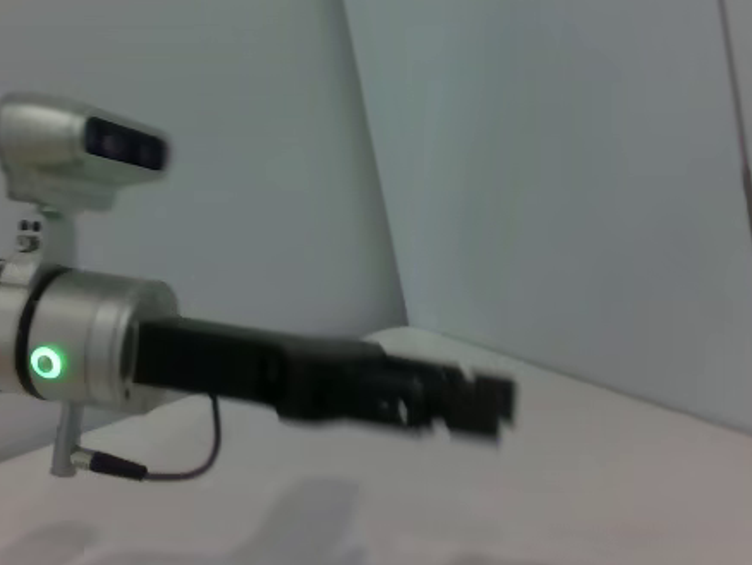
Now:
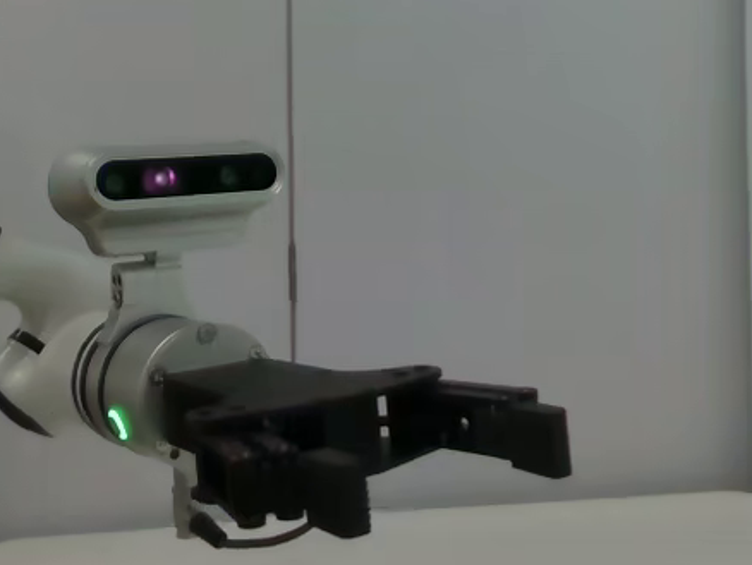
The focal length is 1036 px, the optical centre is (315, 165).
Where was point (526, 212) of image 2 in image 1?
[161, 122]
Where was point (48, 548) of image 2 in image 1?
out of view
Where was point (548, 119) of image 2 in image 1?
[164, 28]
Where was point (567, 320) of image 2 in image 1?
[221, 214]
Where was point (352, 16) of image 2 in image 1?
out of view
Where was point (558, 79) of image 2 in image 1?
out of view
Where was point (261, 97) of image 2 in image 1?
out of view
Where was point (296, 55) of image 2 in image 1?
out of view
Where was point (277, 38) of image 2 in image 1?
out of view
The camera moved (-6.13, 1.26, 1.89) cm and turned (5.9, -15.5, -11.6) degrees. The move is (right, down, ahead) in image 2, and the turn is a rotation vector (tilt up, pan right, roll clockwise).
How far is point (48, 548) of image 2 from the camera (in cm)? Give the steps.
Match in image 1: out of view, so can't triangulate
Depth by eye ≈ 72.7 cm
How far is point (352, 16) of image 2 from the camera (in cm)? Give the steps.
Match in image 1: out of view, so can't triangulate
Depth by eye ≈ 77.5 cm
